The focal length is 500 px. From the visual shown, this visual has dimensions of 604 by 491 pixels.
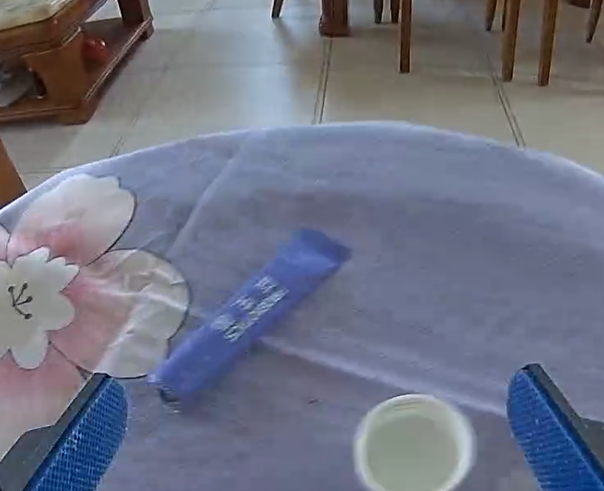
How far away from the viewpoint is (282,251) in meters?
0.214

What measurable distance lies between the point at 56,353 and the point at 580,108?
1.806 metres

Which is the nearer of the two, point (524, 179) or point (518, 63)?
point (524, 179)

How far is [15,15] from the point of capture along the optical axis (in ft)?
4.460

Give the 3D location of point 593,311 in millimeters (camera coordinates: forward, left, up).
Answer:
(179, -118, -27)

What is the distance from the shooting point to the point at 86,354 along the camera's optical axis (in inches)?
7.41

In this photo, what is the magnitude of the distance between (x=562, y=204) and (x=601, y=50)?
7.231ft

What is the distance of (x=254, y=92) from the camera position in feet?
5.505

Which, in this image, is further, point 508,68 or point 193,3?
point 193,3

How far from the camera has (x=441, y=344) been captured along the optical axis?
0.182 meters

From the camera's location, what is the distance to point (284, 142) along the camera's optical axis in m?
0.258

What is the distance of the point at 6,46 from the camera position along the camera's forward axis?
140.4 centimetres

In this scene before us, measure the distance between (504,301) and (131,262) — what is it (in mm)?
159

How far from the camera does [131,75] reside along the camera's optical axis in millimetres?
1847

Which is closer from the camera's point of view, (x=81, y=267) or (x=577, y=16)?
(x=81, y=267)

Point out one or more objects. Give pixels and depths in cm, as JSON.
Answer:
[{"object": "small white round plastic cup", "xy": [414, 453], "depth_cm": 14.4}, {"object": "flat blue printed wrapper", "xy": [246, 318], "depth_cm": 19.5}]

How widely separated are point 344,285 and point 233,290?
0.045m

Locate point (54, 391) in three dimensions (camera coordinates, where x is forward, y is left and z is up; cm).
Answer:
(17.8, 9.9, -5.8)
